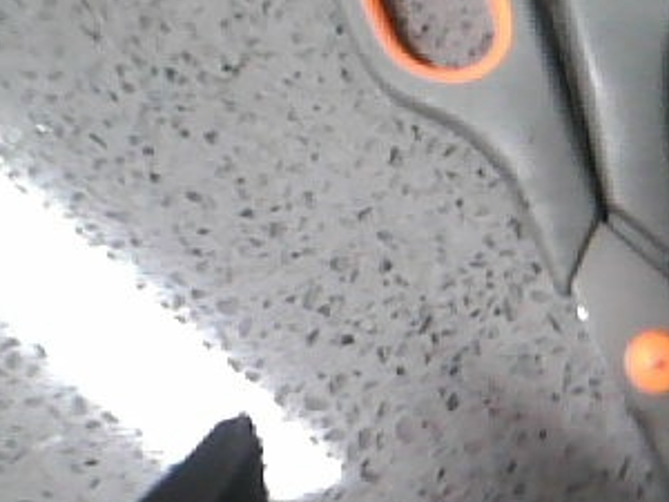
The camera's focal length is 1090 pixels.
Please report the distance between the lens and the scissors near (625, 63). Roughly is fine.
Its depth is about 18 cm.
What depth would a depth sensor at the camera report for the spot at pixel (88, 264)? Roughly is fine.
20 cm, roughly.
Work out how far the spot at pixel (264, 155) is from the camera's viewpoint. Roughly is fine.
Close to 20 cm.
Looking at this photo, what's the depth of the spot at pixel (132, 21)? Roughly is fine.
I'd say 20 cm.
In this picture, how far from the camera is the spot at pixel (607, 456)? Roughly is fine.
Roughly 18 cm.
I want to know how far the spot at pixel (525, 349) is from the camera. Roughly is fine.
Looks like 19 cm.
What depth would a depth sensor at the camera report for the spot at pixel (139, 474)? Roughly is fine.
About 20 cm.
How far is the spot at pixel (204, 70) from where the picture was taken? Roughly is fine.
Roughly 20 cm from the viewpoint.
